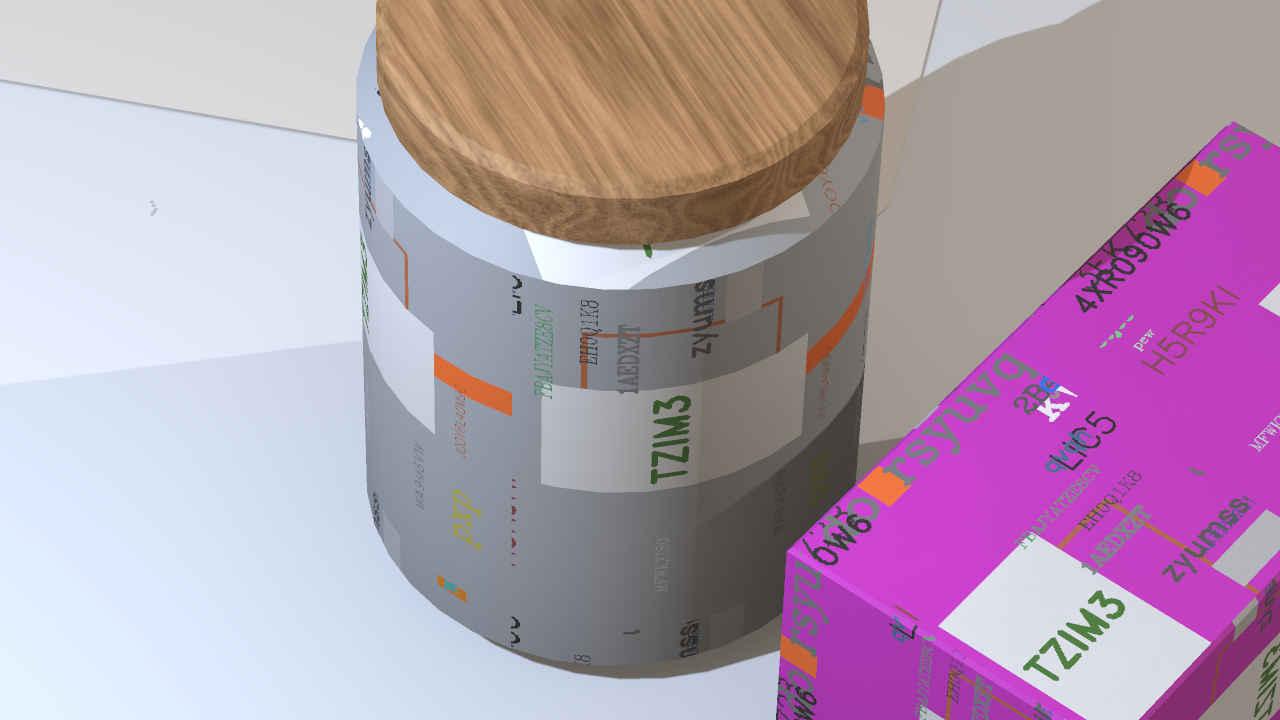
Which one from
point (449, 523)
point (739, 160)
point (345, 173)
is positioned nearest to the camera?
point (739, 160)

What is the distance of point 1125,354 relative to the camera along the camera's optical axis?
91.7 centimetres

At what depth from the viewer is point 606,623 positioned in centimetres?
94.8

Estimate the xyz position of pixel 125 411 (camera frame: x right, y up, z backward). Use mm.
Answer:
(-96, -10, -1001)

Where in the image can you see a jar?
[613, 307]

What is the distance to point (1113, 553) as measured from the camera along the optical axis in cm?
88.8

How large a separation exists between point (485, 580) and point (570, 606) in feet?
0.05

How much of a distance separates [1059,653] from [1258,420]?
6.2 centimetres

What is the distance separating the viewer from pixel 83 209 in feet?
3.40

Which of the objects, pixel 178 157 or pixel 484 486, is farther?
pixel 178 157

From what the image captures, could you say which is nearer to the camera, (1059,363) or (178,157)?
(1059,363)

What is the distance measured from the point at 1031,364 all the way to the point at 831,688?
0.07 m

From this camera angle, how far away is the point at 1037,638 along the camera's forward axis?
876 millimetres

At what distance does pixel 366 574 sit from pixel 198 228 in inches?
3.60

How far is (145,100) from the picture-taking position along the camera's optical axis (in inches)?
41.46

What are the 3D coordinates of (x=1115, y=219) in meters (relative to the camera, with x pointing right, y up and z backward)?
(0.092, 0.027, -1.038)

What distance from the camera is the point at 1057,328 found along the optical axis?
92.0cm

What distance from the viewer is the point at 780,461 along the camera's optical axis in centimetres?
93.1
